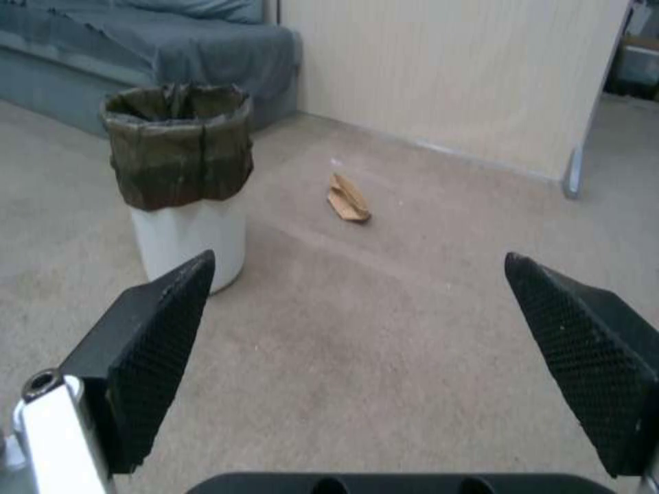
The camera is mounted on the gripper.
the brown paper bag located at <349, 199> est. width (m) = 0.09
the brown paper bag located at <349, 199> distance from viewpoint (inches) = 39
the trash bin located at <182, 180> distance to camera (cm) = 54
